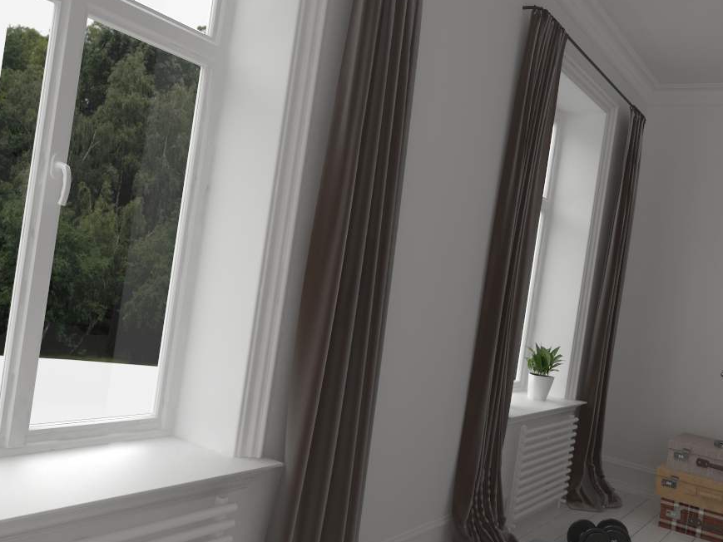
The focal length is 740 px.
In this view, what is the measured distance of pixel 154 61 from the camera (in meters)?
2.29

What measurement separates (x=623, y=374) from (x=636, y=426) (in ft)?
1.27

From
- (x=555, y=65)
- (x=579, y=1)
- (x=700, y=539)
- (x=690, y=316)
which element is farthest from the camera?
(x=690, y=316)

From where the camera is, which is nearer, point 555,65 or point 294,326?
point 294,326

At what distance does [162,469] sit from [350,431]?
0.65 m

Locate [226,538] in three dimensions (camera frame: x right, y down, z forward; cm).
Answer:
(-39, 77, 212)

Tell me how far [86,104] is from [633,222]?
449 centimetres

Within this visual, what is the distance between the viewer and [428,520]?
11.1 ft

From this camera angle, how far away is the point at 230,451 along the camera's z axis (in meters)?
2.32

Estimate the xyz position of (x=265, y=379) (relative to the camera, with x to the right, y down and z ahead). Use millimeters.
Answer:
(-305, 346, 2350)

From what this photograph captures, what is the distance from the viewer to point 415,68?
264 centimetres

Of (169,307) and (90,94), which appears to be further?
(169,307)

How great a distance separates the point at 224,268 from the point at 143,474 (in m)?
0.70

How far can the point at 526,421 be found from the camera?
4.24 metres

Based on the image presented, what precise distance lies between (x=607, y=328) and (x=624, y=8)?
6.78 ft

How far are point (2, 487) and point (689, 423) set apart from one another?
15.6 feet

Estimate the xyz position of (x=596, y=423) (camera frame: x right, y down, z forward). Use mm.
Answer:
(1601, 1042, 5007)

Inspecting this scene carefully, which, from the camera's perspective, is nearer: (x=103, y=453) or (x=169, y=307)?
(x=103, y=453)

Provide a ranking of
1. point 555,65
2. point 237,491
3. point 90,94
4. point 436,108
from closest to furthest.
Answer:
point 90,94 → point 237,491 → point 436,108 → point 555,65

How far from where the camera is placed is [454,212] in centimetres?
326

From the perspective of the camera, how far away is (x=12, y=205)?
1972 millimetres

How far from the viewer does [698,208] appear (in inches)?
210

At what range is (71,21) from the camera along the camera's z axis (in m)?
2.01
